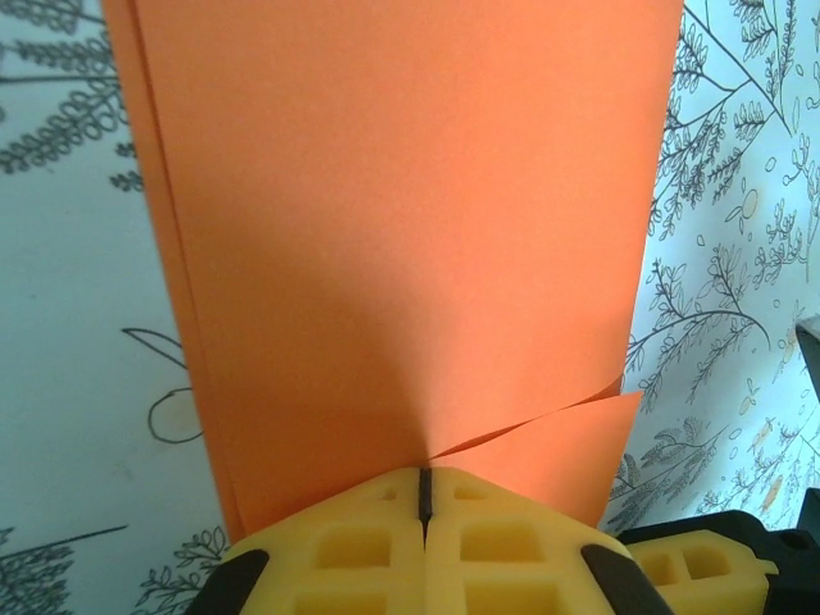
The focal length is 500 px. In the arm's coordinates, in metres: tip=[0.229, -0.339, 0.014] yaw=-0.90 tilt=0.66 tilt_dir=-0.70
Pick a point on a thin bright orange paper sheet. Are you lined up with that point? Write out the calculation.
Thin bright orange paper sheet: at (400, 188)
Spot straight below the gripper: (418, 486)
Error right in the image ~ -0.003 m
Error up in the image ~ 0.056 m
Image right, in the arm's axes = (cos(yaw), sin(yaw)) = (cos(-0.90), sin(-0.90)) = (0.622, -0.783)
Image up, in the arm's axes = (-sin(yaw), cos(yaw)) = (0.783, 0.622)
Move = error right * image right + error up * image up = -0.003 * (0.622, -0.783) + 0.056 * (0.783, 0.622) = (0.042, 0.037) m
Target = tip + move = (0.229, -0.339) + (0.042, 0.037) = (0.271, -0.302) m
Length of the move = sqrt(0.042**2 + 0.037**2) = 0.056 m
Lined up (within 0.02 m)? 0.056 >= 0.02, so no
